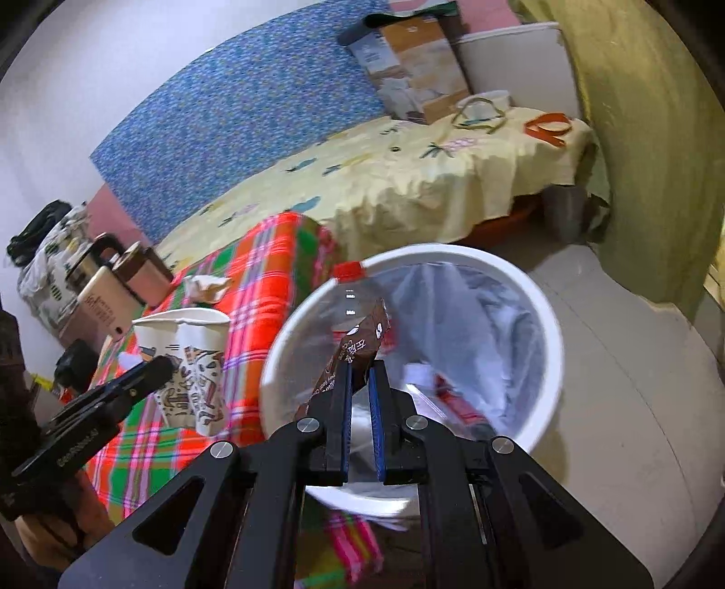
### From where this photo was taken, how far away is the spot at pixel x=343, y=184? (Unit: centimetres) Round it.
The spot at pixel x=343, y=184 sits about 73cm away.

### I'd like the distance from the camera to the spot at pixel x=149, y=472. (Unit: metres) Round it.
0.20m.

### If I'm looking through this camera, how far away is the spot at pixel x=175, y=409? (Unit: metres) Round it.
Looks like 0.16m.

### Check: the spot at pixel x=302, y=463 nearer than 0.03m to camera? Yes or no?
No

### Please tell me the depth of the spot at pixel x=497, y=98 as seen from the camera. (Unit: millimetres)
Somewhere near 730mm.

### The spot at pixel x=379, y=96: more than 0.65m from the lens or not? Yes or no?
Yes

